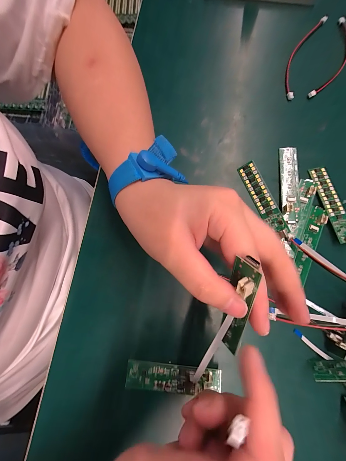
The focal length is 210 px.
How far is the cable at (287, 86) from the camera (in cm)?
24.8
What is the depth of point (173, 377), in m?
0.177
